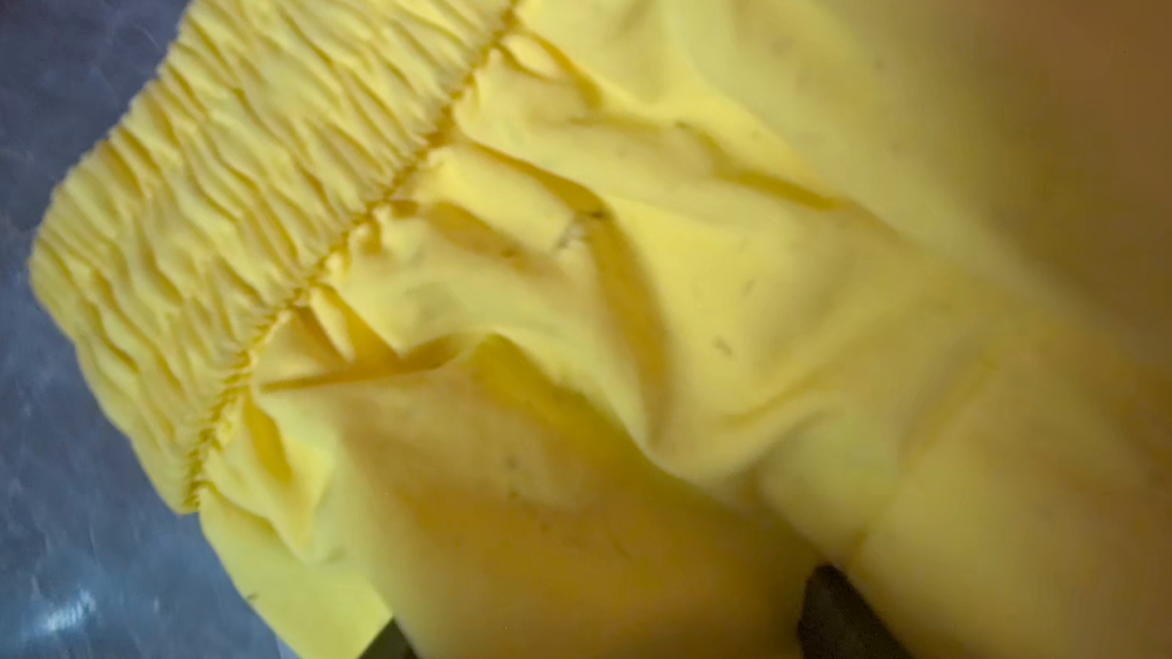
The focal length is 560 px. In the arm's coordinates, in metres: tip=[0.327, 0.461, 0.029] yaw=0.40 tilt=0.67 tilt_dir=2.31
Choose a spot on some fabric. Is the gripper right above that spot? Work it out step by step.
Fabric: pixel (695, 203)
Going straight down, the gripper lands at: (616, 609)
Offset right in the image ≈ 0.017 m
Offset up in the image ≈ 0.060 m
Image right, in the arm's axes = (cos(yaw), sin(yaw)) = (cos(0.40), sin(0.40)) = (0.921, 0.389)
Image up, in the arm's axes = (-sin(yaw), cos(yaw)) = (-0.389, 0.921)
Move = offset right × image right + offset up × image up = 0.017 × (0.921, 0.389) + 0.060 × (-0.389, 0.921) = (-0.008, 0.062) m
Target = tip + move = (0.327, 0.461) + (-0.008, 0.062) = (0.319, 0.523) m
Length of the move = √((-0.008)² + 0.062²) = 0.063 m
Lined up (within 0.02 m)? 0.063 ≥ 0.02, so no
